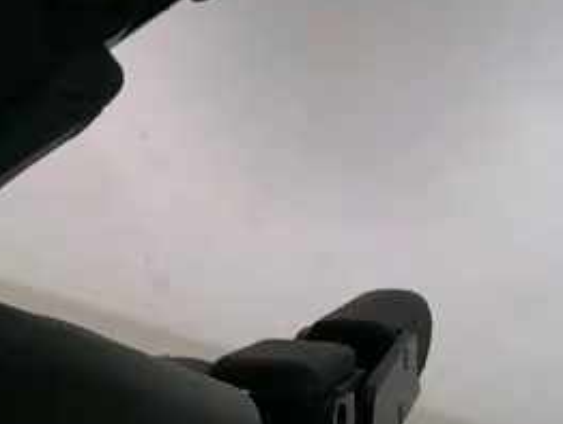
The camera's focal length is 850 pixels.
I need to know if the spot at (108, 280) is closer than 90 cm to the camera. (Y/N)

Y.

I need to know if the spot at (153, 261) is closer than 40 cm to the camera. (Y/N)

N.

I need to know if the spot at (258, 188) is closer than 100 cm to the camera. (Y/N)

Y.

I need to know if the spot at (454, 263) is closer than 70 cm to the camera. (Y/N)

Y.

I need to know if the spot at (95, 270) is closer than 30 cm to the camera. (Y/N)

N.

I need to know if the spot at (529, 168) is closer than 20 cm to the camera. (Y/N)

N.

